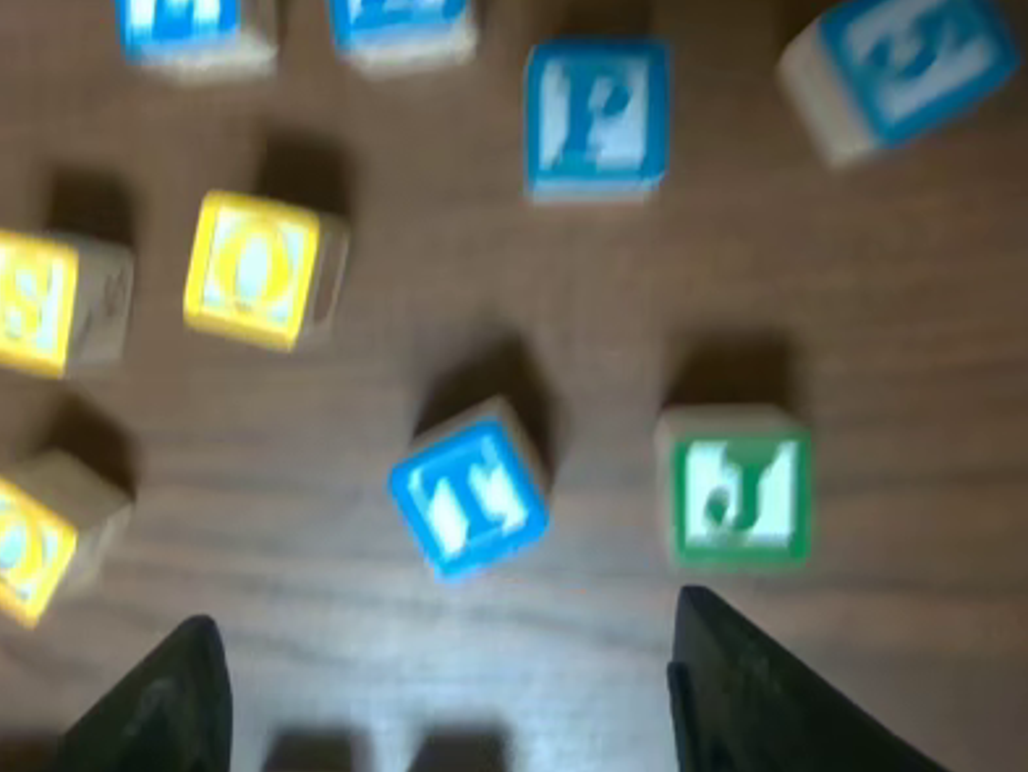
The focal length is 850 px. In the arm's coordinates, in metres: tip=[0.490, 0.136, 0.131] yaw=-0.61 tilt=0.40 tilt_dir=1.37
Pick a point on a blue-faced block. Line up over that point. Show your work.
Blue-faced block: at (466, 485)
Where the gripper would land: (502, 485)
Gap right in the picture: about -0.009 m
Gap up in the picture: about 0.000 m
Picture right, in the arm's axes = (cos(yaw), sin(yaw)) = (cos(-0.61), sin(-0.61)) = (0.820, -0.573)
Picture up, in the arm's axes = (-sin(yaw), cos(yaw)) = (0.573, 0.820)
Move = gap right * picture right + gap up * picture up = -0.009 * (0.820, -0.573) + 0.000 * (0.573, 0.820) = (-0.007, 0.005) m
Target = tip + move = (0.490, 0.136) + (-0.007, 0.005) = (0.483, 0.141) m
Distance to move = sqrt((-0.007)^2 + 0.005^2) = 0.009 m
Lined up before the move (within 0.02 m)? 0.009 < 0.02, so yes
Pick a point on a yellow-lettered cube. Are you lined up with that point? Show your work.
Yellow-lettered cube: at (48, 299)
Where the gripper would land: (502, 485)
Gap right in the picture: about -0.114 m
Gap up in the picture: about 0.043 m
Picture right, in the arm's axes = (cos(yaw), sin(yaw)) = (cos(-0.61), sin(-0.61)) = (0.820, -0.573)
Picture up, in the arm's axes = (-sin(yaw), cos(yaw)) = (0.573, 0.820)
Move = gap right * picture right + gap up * picture up = -0.114 * (0.820, -0.573) + 0.043 * (0.573, 0.820) = (-0.069, 0.101) m
Target = tip + move = (0.490, 0.136) + (-0.069, 0.101) = (0.421, 0.237) m
Distance to move = sqrt((-0.069)^2 + 0.101^2) = 0.122 m
Lined up (within 0.02 m)? 0.122 >= 0.02, so no
